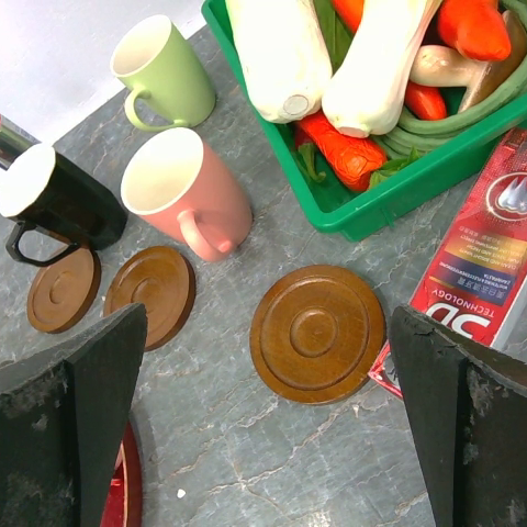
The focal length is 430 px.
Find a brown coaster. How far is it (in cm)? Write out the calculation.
Location: (318, 324)
Opposite edges: (288, 397), (345, 269)
Span in the image = sqrt((345 - 288)^2 + (397 - 269)^2) = 140 px
Physical span ≈ 10.7 cm
Depth = focal length * physical span / span in the image = 430 * 10.7 / 140 = 32.9 cm
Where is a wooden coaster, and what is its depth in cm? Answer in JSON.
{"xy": [65, 288], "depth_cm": 49.6}
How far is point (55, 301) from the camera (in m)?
0.496
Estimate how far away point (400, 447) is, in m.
0.281
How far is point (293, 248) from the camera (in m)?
0.382
